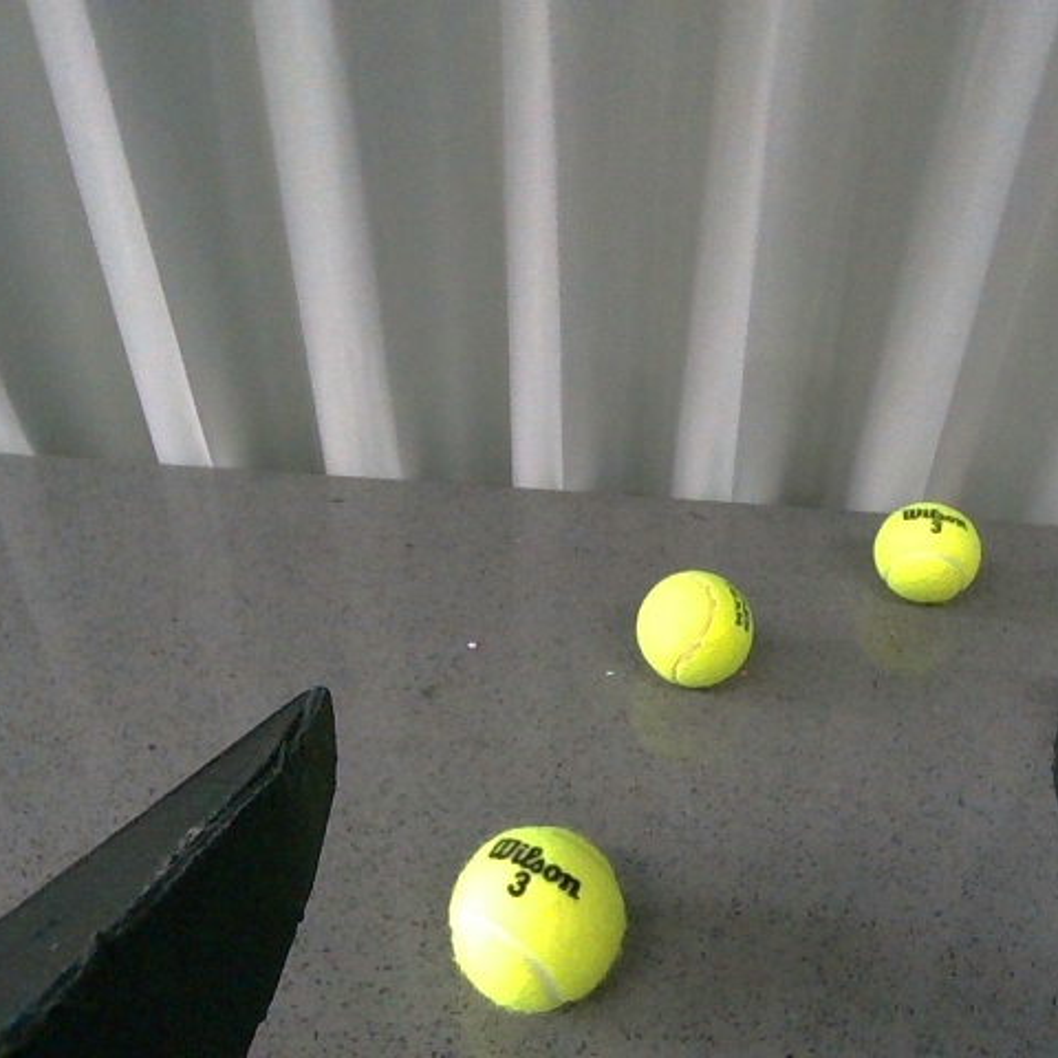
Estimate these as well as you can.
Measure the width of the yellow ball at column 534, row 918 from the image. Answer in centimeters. 6.9 centimeters
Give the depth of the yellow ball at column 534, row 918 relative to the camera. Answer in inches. 12.6 inches
